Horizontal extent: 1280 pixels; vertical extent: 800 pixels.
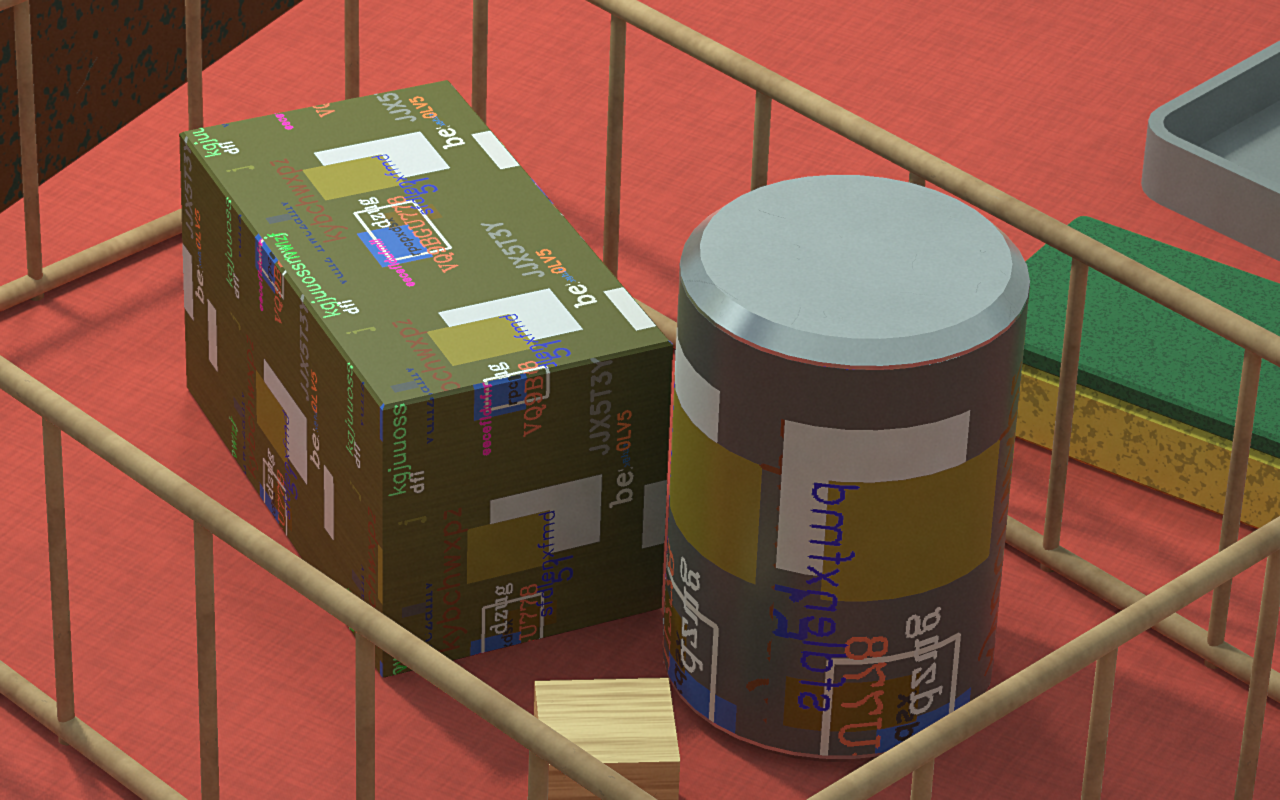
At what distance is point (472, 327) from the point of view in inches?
37.67

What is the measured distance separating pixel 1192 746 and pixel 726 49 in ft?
0.66

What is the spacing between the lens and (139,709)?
958 mm

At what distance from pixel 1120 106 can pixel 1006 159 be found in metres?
0.05

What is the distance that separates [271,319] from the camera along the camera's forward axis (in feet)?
3.24

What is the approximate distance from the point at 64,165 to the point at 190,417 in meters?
0.32

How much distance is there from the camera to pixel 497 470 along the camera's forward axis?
952mm

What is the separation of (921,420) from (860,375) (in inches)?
0.72

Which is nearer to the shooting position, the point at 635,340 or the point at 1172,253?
the point at 635,340

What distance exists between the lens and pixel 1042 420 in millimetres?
1049

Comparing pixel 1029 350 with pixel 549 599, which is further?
pixel 1029 350

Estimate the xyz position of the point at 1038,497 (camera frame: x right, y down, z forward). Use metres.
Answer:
(0.095, 0.023, 1.038)

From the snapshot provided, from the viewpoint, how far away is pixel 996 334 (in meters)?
0.90

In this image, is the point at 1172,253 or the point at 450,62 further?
the point at 450,62

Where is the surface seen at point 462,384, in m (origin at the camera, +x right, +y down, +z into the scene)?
(-0.038, -0.003, 0.938)

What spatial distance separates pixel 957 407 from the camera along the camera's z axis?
90.2 centimetres

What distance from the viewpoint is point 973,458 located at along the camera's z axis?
0.91 metres
